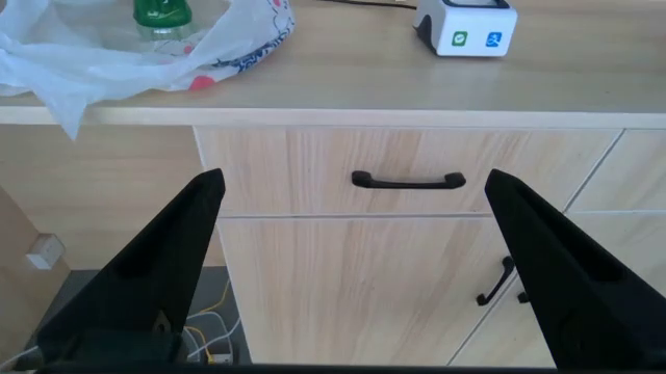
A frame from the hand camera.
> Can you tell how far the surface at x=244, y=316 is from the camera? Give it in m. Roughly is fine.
0.59 metres
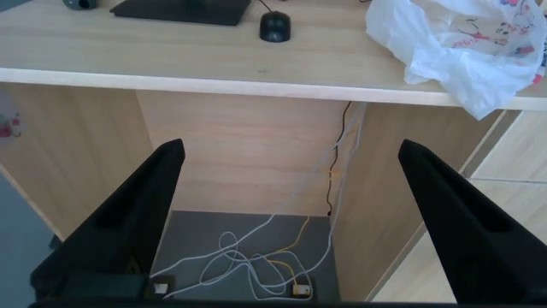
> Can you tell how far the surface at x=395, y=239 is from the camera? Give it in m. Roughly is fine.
0.68 metres
